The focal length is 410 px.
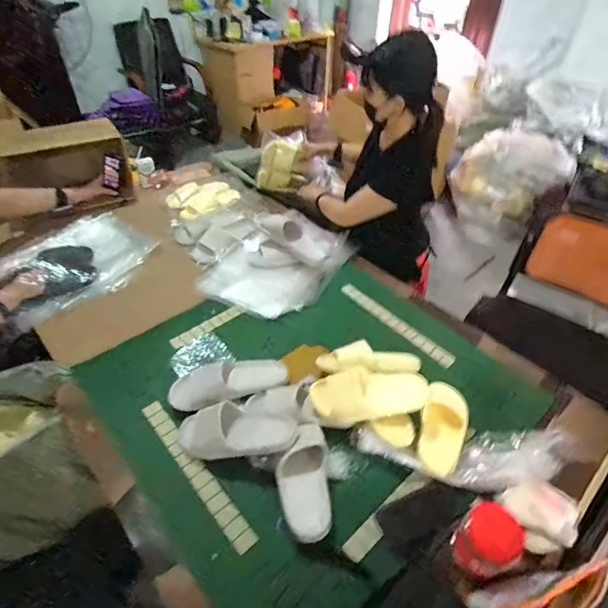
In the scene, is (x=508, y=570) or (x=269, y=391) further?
(x=269, y=391)

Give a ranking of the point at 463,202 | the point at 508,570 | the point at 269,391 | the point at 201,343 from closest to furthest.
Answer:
the point at 508,570
the point at 269,391
the point at 201,343
the point at 463,202

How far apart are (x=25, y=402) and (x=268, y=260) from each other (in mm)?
784

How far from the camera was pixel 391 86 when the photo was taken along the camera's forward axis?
3.845ft

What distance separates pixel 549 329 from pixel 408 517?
1035 mm

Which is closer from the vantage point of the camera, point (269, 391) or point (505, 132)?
point (269, 391)

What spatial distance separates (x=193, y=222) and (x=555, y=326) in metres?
1.35

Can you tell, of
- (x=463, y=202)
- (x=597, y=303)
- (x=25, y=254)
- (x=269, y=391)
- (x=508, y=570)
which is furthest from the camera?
(x=463, y=202)

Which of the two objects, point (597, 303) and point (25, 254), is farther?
point (597, 303)

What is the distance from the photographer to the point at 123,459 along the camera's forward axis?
1.03 metres

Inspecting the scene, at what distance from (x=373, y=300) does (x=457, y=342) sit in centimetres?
27.9

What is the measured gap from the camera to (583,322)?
85.24 inches

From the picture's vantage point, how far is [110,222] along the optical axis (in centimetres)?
144.4

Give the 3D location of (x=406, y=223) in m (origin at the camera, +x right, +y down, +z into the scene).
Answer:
(0.344, -0.272, 1.396)

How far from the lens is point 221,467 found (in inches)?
33.37

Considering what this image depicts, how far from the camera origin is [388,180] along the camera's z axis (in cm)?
135.2

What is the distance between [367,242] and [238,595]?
1031 millimetres

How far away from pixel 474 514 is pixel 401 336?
21.70 inches

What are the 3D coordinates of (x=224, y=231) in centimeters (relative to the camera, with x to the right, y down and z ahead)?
(-27.8, -25.6, 145.5)

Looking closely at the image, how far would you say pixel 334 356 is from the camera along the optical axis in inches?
39.81

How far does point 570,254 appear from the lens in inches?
92.04

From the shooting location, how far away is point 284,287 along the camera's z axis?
49.96 inches

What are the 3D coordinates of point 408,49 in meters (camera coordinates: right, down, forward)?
(0.277, -0.673, 1.095)
